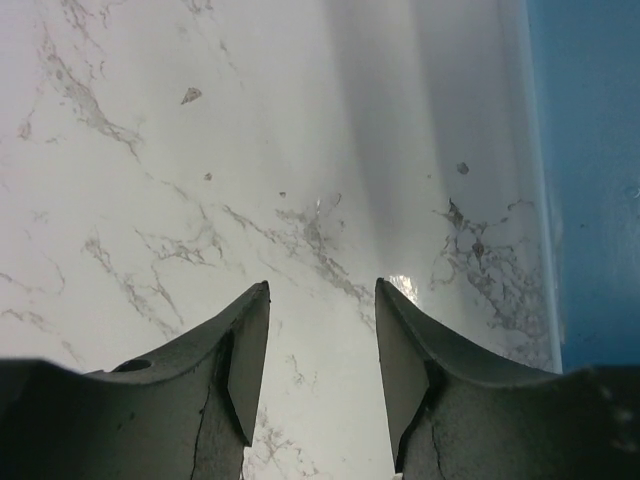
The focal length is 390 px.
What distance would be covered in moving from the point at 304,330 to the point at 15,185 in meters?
0.193

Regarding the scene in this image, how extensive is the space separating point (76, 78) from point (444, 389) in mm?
224

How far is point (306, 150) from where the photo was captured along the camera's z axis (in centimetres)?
17.3

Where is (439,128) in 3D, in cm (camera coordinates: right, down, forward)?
(4.5, -4.5, 15.5)

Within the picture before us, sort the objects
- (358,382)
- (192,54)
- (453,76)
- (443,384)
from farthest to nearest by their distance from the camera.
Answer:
(358,382)
(192,54)
(453,76)
(443,384)

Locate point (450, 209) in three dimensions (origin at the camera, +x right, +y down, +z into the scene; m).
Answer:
(0.052, -0.013, 0.163)

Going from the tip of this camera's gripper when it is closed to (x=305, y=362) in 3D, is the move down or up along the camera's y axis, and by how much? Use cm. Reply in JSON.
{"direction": "down", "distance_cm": 4.6}

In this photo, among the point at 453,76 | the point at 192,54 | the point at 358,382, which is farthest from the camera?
the point at 358,382

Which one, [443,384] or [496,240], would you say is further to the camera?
[496,240]

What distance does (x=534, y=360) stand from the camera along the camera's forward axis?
0.558 feet

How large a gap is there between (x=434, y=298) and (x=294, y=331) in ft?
0.243

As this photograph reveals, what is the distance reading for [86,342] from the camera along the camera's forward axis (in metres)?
0.256

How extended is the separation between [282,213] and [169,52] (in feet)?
0.294

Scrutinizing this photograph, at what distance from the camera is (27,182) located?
0.228 metres

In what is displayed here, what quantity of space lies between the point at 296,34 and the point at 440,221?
97mm

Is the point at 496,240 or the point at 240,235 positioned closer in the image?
the point at 496,240

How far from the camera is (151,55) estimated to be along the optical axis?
0.181m

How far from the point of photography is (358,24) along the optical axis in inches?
5.98

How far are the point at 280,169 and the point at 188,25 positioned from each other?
7.5 cm

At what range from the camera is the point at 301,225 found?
185mm

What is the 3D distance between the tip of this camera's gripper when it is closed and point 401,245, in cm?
4.6

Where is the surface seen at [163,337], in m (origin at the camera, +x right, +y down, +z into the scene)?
(-0.097, 0.058, 0.234)

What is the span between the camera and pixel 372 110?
6.31 inches

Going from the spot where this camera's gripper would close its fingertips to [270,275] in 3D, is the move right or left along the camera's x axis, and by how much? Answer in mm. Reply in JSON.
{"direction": "left", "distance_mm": 26}

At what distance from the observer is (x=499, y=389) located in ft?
0.142

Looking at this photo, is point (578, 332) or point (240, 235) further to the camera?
point (240, 235)

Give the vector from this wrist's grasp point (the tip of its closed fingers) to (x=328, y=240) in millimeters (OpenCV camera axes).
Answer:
(3, -19, 34)
